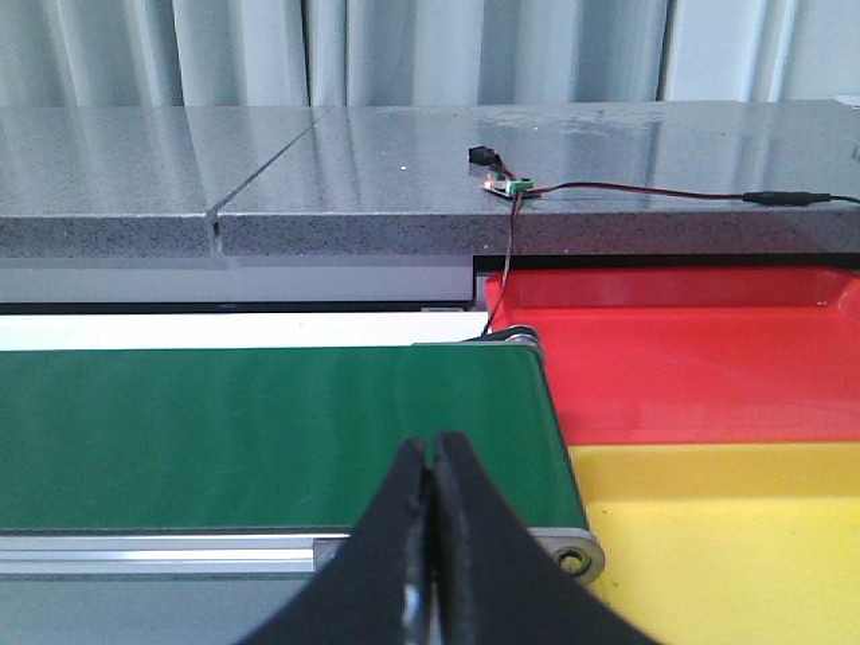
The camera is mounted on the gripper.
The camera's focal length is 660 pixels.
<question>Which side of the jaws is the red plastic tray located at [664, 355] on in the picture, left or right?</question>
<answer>Right</answer>
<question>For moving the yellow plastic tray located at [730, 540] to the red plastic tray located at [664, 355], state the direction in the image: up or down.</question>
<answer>Up</answer>
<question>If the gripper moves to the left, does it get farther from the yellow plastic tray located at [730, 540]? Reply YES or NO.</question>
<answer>YES</answer>
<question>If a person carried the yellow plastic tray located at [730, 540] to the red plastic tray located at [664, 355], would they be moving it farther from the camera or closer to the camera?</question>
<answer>Farther</answer>
